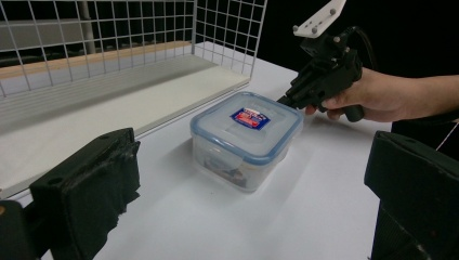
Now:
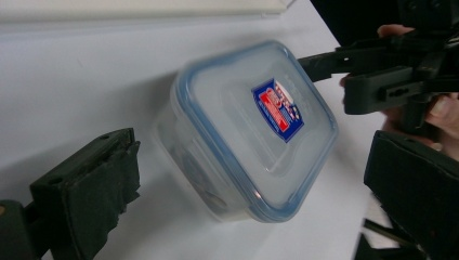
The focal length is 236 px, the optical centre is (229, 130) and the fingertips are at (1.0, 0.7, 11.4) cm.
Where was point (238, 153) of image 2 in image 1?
[228, 139]
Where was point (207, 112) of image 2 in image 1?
[206, 131]
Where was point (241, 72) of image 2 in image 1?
[221, 110]
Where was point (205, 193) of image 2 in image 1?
[230, 176]
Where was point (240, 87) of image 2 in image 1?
[223, 117]
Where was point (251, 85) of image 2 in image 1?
[229, 114]
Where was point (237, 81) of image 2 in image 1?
[221, 115]
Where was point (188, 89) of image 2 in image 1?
[195, 126]
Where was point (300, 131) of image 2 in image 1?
[268, 124]
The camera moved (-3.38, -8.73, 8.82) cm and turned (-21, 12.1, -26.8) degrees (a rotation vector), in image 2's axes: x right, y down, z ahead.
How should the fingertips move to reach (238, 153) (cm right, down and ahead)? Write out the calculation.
In image 1: (228, 139)
Lens distortion: small
Without the rotation = (228, 139) rotated by (21, -12.1, 26.8) degrees = (194, 38)
Disparity in y = 38 - 153 = -115 px
Pixels from centre = 38 - 130 = -92 px
Depth = (focal length * move down - pixels from centre * move ahead) / disparity = (236 * (-8.73) - (-92) * 8.82) / (-115) = (-2060.28 - (-811.44)) / (-115) = -1248.84 / (-115) = 10.9 cm
Right of the camera = (x - centre x) * depth / focal length = (238 - 229) * 10.9 / 236 = 0.4 cm
Down from the camera = (y - centre y) * depth / focal length = (153 - 130) * 10.9 / 236 = 1.1 cm
Offset = (right, down, depth) - fingertips = (0.4, 1.1, 10.9) - (1.0, 0.7, 11.4) = (-0.6, 0.4, -0.5) cm
Is that point where the fingertips would close? yes
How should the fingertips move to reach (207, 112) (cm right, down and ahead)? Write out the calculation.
In image 1: (206, 131)
Lens distortion: small
Without the rotation = (206, 131) rotated by (21, -12.1, 26.8) degrees = (175, 17)
Disparity in y = 17 - 112 = -95 px
Pixels from centre = 17 - 130 = -113 px
Depth = (focal length * move down - pixels from centre * move ahead) / disparity = (236 * (-8.73) - (-113) * 8.82) / (-95) = (-2060.28 - (-996.66)) / (-95) = -1063.62 / (-95) = 11.2 cm
Right of the camera = (x - centre x) * depth / focal length = (207 - 229) * 11.2 / 236 = -1.0 cm
Down from the camera = (y - centre y) * depth / focal length = (112 - 130) * 11.2 / 236 = -0.9 cm
Offset = (right, down, depth) - fingertips = (-1.0, -0.9, 11.2) - (1.0, 0.7, 11.4) = (-2.0, -1.6, -0.2) cm
Is that point where the fingertips would close? maybe
